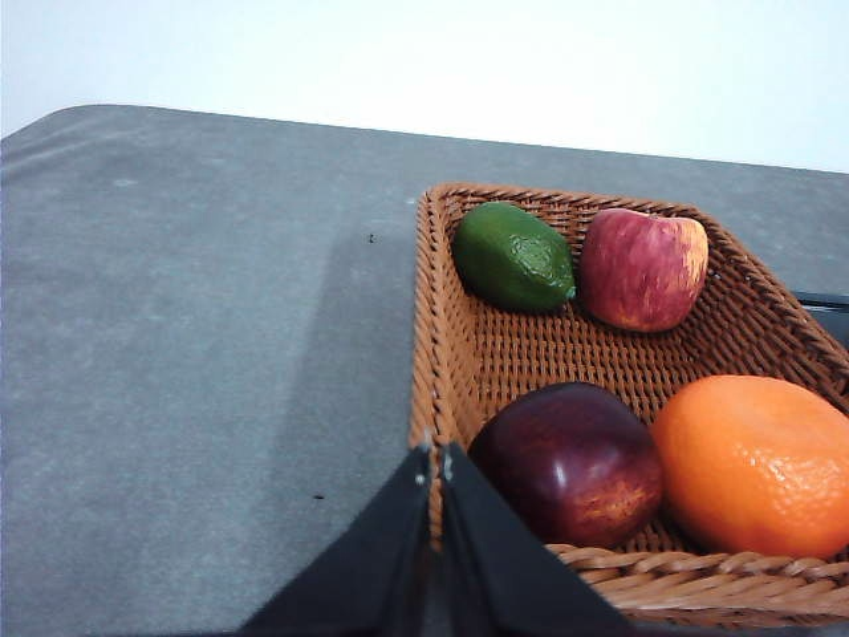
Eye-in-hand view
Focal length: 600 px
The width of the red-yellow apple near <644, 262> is 0.068 metres.
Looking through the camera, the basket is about 0.337 metres away.
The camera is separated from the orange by 0.209 metres.
